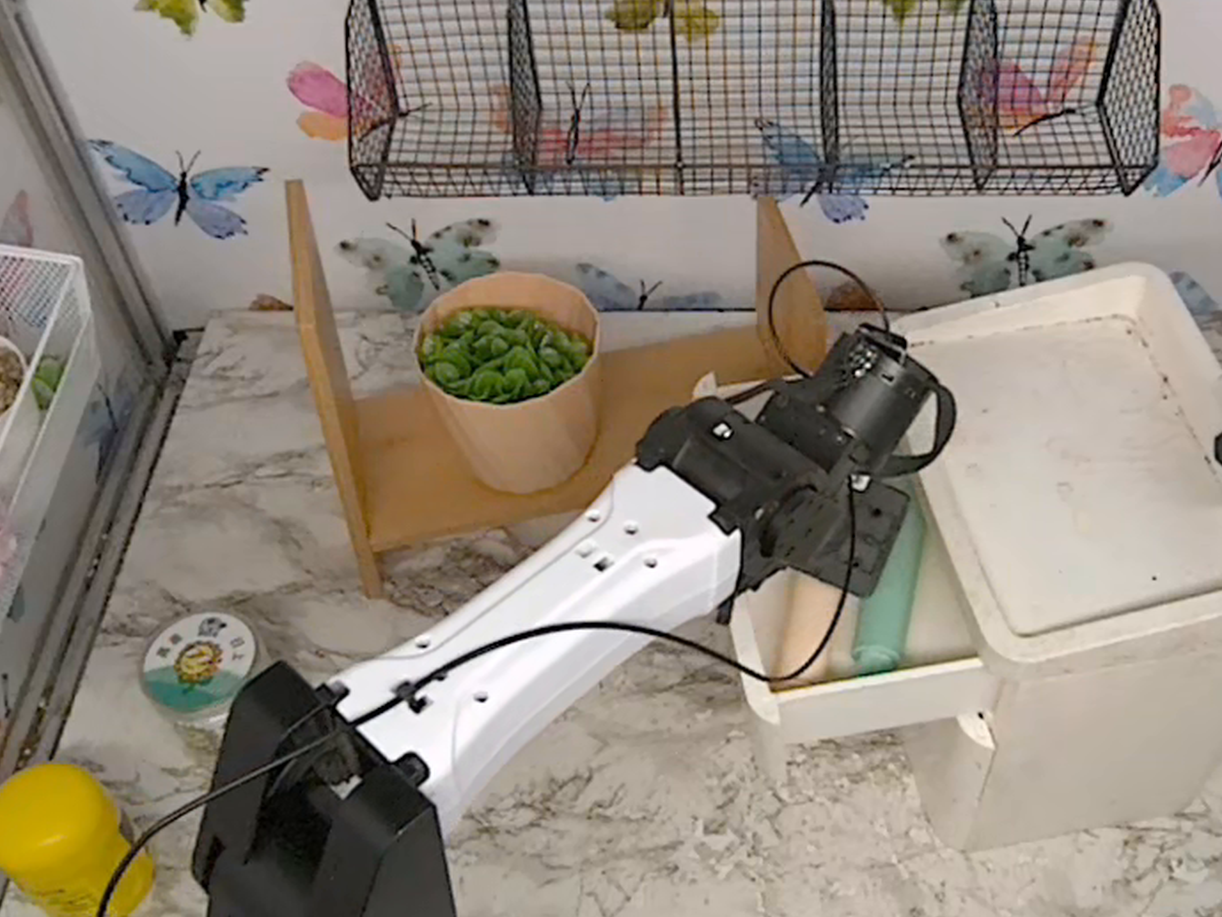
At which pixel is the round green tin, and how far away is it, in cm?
(197, 664), 92.1 cm
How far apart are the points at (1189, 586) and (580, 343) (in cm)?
45.9
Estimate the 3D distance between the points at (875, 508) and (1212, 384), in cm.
23.5
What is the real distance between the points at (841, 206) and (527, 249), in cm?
28.8
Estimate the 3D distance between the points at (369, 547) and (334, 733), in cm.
51.5
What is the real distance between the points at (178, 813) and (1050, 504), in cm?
52.8
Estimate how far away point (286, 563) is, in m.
1.081
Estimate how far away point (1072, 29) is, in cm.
98.3
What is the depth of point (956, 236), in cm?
121.6
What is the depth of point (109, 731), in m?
0.987
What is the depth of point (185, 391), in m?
1.195
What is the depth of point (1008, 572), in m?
0.776
